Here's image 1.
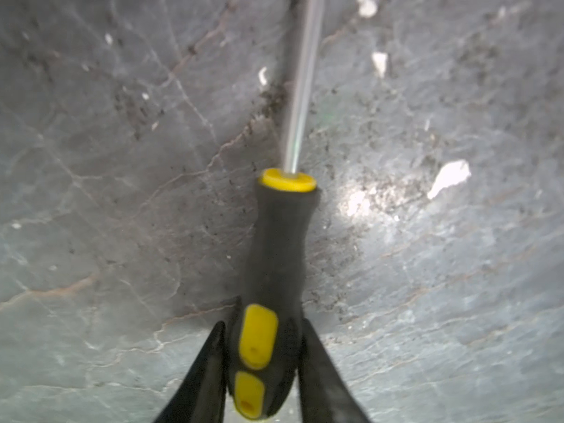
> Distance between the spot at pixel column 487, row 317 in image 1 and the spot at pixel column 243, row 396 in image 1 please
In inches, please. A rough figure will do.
About 4 inches
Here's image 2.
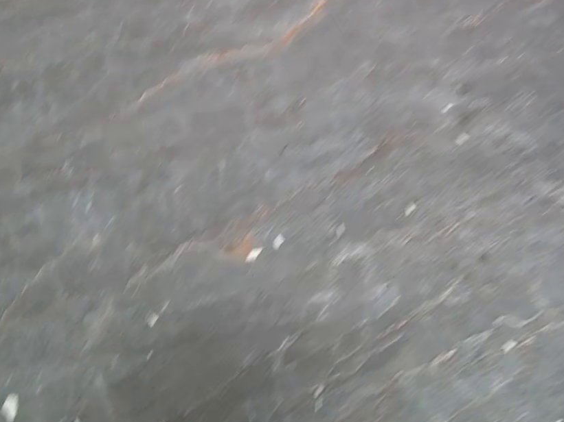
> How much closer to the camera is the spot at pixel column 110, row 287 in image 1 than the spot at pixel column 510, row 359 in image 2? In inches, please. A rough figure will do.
4 inches
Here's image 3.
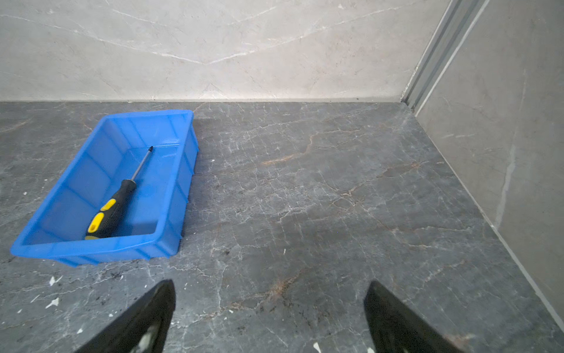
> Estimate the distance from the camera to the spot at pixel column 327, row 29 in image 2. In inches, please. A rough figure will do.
About 14 inches
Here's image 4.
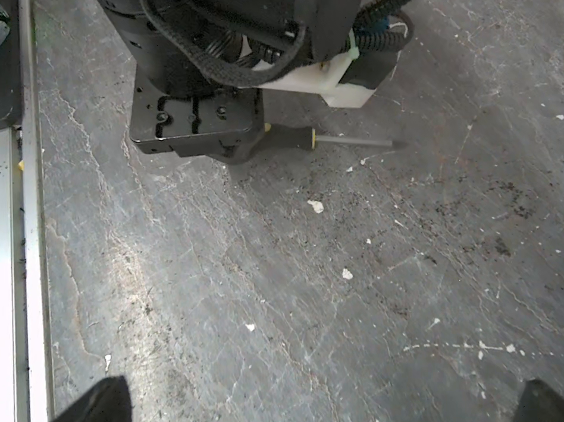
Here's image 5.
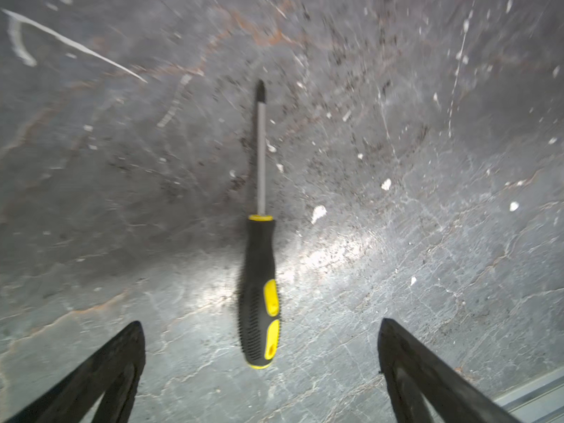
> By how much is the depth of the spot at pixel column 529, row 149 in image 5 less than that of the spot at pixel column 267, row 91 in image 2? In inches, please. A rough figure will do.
4 inches
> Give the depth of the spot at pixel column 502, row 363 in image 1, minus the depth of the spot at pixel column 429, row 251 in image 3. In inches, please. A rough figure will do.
-5 inches
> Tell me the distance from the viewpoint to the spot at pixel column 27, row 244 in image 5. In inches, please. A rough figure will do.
About 5 inches
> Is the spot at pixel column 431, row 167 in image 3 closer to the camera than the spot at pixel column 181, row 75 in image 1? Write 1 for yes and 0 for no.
0
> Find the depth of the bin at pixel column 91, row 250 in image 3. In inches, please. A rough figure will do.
About 7 inches
